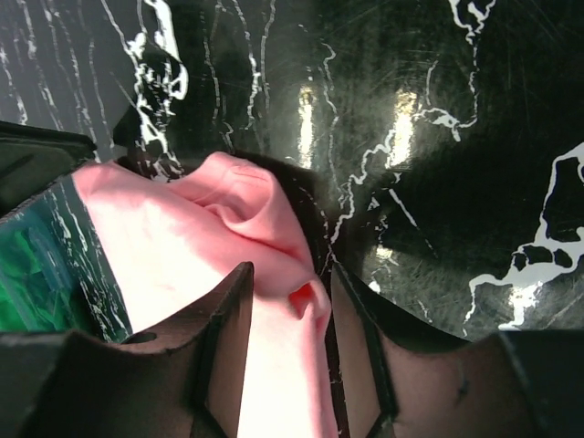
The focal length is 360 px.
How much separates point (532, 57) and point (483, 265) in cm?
6.8

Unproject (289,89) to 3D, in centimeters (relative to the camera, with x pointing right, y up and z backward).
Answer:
(-0.2, 5.6, -15.0)

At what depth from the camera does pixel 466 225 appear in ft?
0.412

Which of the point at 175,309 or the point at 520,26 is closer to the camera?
the point at 520,26

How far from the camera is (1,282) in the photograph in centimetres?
58.6

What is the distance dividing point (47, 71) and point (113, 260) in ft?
0.549

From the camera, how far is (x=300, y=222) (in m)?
0.178

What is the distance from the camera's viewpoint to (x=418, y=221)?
137 millimetres

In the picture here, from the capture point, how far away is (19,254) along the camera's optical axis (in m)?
0.586

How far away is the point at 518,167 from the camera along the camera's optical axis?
10.8 cm

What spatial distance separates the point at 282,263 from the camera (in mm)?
161

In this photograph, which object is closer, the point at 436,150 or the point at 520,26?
the point at 520,26

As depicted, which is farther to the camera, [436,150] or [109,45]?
[109,45]

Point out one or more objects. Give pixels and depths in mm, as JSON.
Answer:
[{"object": "pink t-shirt", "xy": [182, 246], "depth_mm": 188}]

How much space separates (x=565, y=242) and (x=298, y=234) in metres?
0.101

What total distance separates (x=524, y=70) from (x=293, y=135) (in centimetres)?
8.9

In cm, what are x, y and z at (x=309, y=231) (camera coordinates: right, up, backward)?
(0.7, -0.4, -17.6)

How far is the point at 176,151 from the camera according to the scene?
221 mm
